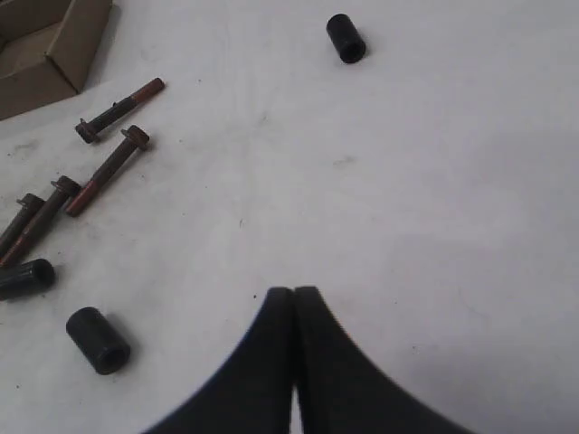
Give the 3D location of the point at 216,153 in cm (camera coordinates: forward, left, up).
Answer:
(28.0, 4.8, 2.8)

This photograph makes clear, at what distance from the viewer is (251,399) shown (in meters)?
0.069

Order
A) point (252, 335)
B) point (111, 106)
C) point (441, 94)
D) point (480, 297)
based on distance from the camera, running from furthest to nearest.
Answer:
1. point (111, 106)
2. point (441, 94)
3. point (480, 297)
4. point (252, 335)

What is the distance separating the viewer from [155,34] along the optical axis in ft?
1.270

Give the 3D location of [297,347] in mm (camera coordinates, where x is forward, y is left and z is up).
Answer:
(101, -1, -34)

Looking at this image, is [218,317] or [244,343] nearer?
[244,343]

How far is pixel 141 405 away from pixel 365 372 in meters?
0.158

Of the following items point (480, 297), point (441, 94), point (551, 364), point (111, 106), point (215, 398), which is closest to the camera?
point (215, 398)

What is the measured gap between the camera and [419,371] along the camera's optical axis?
0.175m

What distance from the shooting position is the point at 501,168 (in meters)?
0.217

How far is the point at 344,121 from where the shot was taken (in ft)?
0.869

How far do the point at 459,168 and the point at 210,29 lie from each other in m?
0.242

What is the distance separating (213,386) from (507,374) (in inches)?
5.36

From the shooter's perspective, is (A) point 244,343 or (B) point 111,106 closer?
(A) point 244,343

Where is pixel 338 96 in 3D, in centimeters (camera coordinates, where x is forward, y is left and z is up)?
(27.9, -2.9, 6.4)

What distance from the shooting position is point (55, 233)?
0.278 meters

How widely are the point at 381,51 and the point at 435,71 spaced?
0.042 meters

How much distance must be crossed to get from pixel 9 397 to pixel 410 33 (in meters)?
0.309

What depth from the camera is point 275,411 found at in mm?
65

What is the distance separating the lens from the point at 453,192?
0.217 metres

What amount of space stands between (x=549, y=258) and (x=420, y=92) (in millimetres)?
119

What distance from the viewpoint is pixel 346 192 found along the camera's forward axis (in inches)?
9.24

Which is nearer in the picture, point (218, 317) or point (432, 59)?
point (218, 317)
